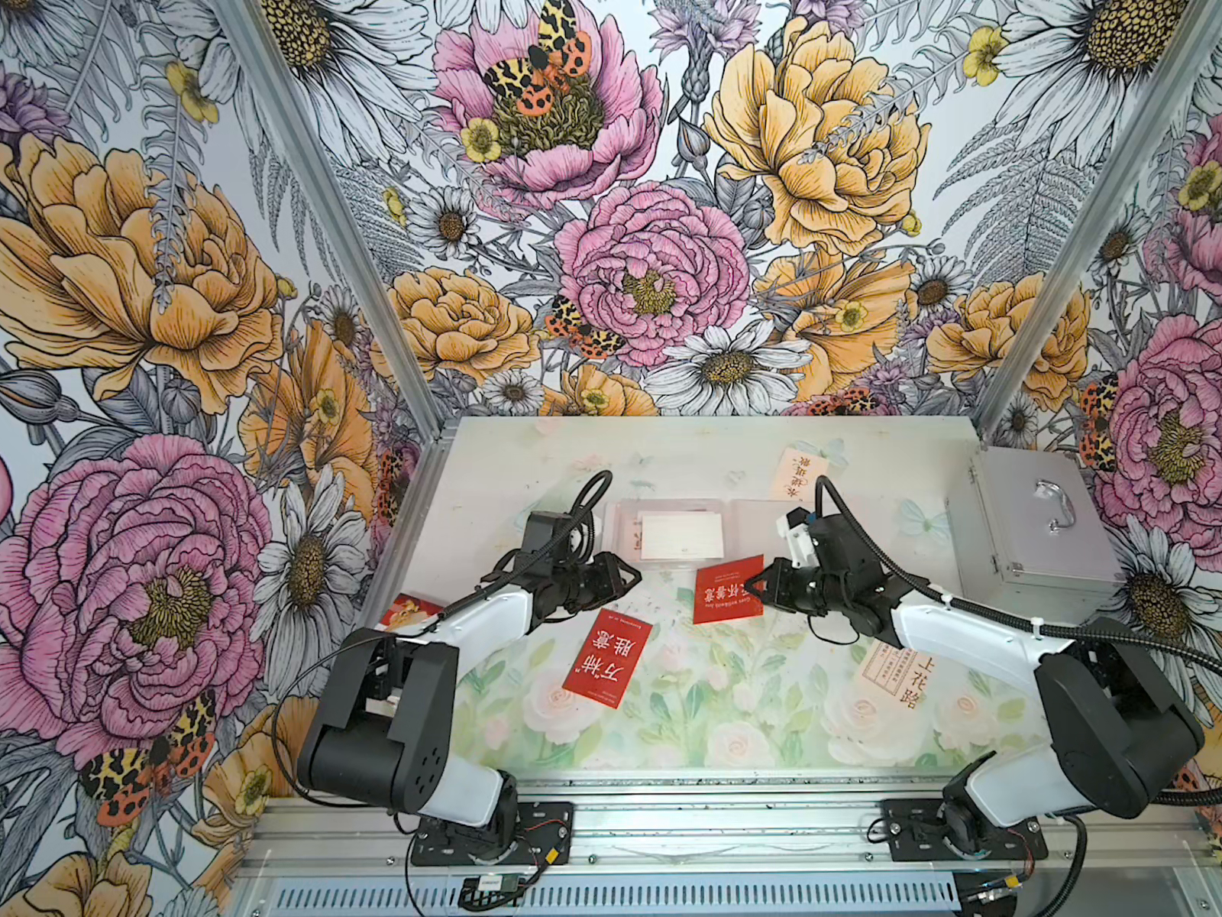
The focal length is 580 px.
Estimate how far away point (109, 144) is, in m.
0.57
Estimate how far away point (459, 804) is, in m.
0.58
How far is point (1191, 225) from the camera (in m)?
0.77
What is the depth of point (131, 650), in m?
0.59
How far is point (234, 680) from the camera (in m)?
0.72
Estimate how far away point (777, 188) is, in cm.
90.6
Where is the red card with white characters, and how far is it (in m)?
(604, 667), 0.899 m
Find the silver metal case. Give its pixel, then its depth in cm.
(1047, 511), 91.4 cm
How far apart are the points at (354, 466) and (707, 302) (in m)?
0.68
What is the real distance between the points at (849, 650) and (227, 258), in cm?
100.9
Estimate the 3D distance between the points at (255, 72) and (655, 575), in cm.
89.4
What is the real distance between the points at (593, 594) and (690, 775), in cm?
28.9
